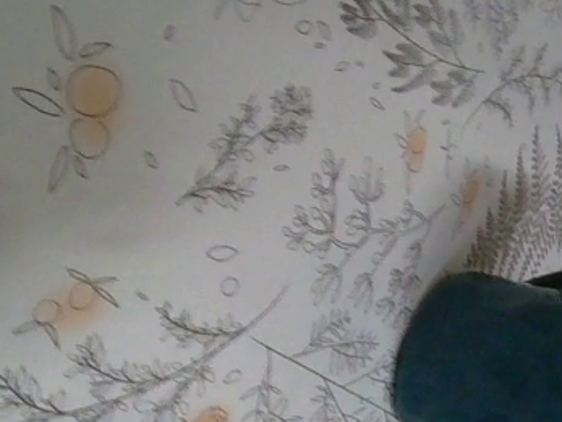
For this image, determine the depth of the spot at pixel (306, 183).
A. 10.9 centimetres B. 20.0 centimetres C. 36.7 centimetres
B. 20.0 centimetres
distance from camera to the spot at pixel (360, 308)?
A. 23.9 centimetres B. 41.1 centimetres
A. 23.9 centimetres
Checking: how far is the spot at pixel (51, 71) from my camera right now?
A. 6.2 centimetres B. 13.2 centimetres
B. 13.2 centimetres
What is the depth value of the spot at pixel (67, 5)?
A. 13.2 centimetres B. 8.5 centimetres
A. 13.2 centimetres
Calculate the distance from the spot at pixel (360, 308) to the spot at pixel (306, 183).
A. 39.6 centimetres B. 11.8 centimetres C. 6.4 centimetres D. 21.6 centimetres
C. 6.4 centimetres
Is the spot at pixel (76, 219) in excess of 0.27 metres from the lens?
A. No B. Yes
A. No
